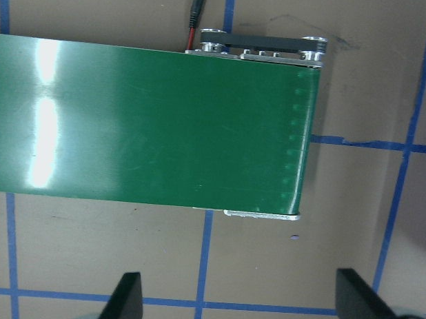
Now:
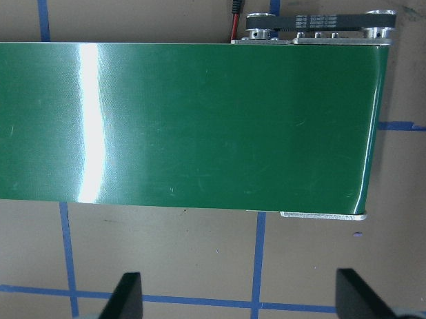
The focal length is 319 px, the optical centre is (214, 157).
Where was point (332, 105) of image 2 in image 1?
[272, 115]
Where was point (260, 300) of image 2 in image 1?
[205, 300]
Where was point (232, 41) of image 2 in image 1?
[186, 51]
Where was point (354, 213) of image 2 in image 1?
[289, 213]
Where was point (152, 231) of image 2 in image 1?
[101, 229]
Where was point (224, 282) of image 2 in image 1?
[170, 281]
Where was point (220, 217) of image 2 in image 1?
[169, 217]
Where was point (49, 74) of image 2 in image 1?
[9, 66]
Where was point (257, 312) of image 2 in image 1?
[201, 311]
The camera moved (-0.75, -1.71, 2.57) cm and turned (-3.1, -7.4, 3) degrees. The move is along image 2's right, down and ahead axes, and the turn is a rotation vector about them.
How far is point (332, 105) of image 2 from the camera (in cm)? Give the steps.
In image 1: (272, 115)
Lens distortion: small
Corrected for the turn = (272, 115) rotated by (3.1, 7.4, -3) degrees = (314, 91)
Parallax in x = 314 - 332 = -18 px
Pixels from centre = 314 - 214 = 100 px
Depth = (focal length * move right - pixels from centre * move ahead) / parallax = (319 * (-0.75) - 100 * 2.57) / (-18) = (-239.25 - 257) / (-18) = -496.25 / (-18) = 27.6 cm
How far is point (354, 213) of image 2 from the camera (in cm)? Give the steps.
In image 1: (289, 213)
Lens distortion: small
Corrected for the turn = (289, 213) rotated by (3.1, 7.4, -3) degrees = (336, 192)
Parallax in y = 192 - 213 = -21 px
Pixels from centre = 192 - 157 = 35 px
Depth = (focal length * move down - pixels from centre * move ahead) / parallax = (319 * (-1.71) - 35 * 2.57) / (-21) = (-545.49 - 89.95) / (-21) = -635.44 / (-21) = 30.3 cm
